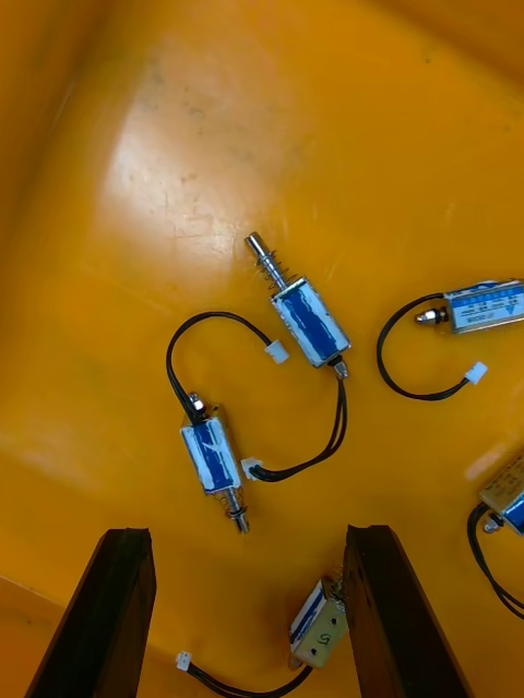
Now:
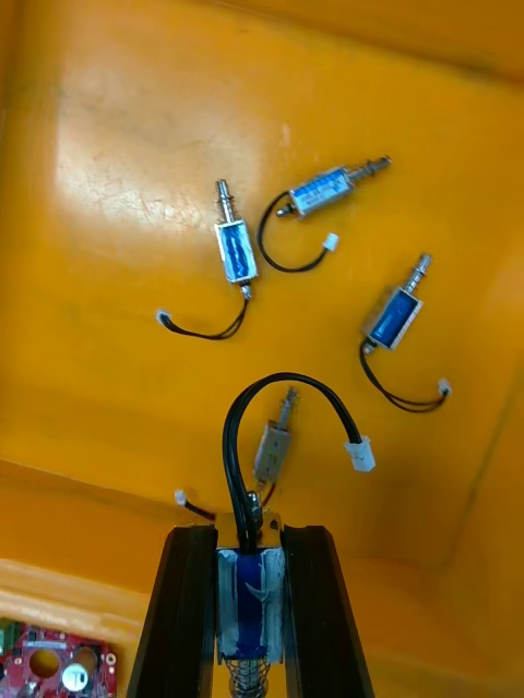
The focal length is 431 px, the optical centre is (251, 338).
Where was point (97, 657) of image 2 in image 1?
out of view
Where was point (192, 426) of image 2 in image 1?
[220, 564]
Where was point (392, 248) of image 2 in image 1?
out of view
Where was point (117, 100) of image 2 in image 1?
[235, 110]
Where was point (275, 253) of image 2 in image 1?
[394, 367]
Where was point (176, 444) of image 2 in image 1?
[192, 581]
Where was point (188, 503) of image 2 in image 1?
[191, 665]
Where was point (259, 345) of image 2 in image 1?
[339, 480]
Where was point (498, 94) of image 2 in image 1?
out of view
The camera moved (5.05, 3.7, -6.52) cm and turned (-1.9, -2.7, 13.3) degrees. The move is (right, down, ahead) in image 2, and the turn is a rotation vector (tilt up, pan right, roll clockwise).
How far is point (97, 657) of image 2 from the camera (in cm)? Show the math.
In image 1: out of view, so can't triangulate
Depth ≈ 26.3 cm
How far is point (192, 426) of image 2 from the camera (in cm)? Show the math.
In image 1: (220, 564)
Lens distortion: small
Corrected for the turn = (220, 564) rotated by (1.9, 2.7, -13.3) degrees = (291, 545)
Parallax in y = 545 - 426 = 119 px
Pixels from centre = 545 - 338 = 207 px
Depth = (focal length · move down - pixels from centre · move ahead) / parallax = (431 · 3.7 - 207 · (-6.52)) / 119 = (1594.7 - (-1349.64)) / 119 = 2944.34 / 119 = 24.7 cm
